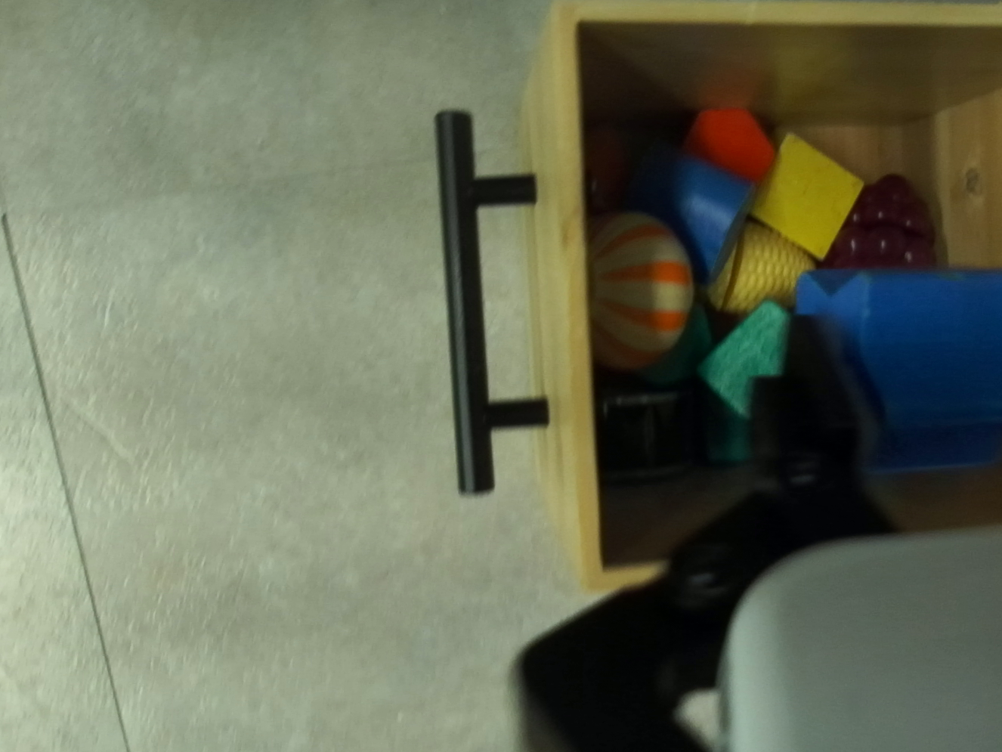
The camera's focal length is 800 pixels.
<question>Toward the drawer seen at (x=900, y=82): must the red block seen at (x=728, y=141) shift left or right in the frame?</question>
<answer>Right.</answer>
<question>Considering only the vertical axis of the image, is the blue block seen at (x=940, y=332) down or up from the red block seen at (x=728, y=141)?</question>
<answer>Down.</answer>
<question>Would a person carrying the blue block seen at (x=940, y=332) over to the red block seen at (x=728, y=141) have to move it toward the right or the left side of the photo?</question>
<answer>Left.</answer>
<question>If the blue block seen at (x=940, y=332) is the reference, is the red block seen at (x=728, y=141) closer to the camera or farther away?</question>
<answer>Farther.</answer>
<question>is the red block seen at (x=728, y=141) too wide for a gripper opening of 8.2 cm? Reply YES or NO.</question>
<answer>NO.</answer>
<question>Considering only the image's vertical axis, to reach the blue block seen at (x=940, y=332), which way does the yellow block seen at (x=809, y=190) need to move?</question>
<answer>Down.</answer>
